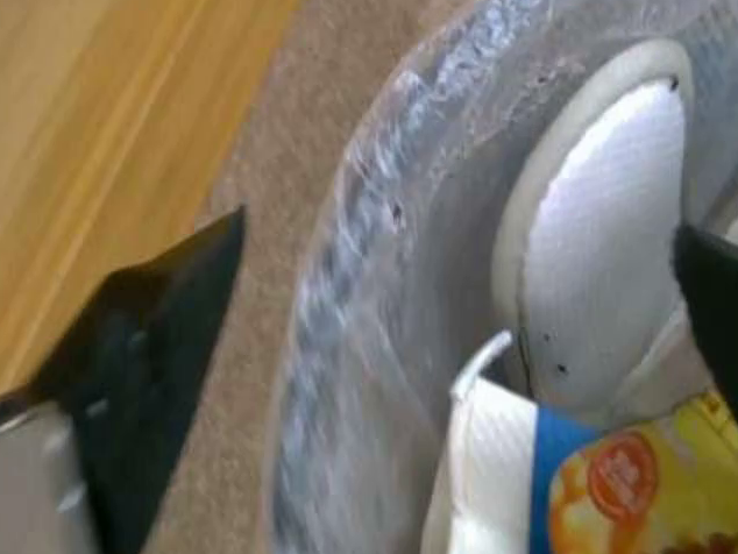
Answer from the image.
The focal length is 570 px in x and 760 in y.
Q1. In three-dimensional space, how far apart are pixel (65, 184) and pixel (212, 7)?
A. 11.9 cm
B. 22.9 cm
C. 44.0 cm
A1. A. 11.9 cm

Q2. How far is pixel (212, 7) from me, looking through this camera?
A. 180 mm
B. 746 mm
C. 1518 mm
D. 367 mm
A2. D. 367 mm

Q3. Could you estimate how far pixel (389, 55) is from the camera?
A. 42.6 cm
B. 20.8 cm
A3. A. 42.6 cm

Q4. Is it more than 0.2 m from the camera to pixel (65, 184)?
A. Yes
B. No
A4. A. Yes

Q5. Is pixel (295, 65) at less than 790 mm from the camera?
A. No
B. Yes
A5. B. Yes

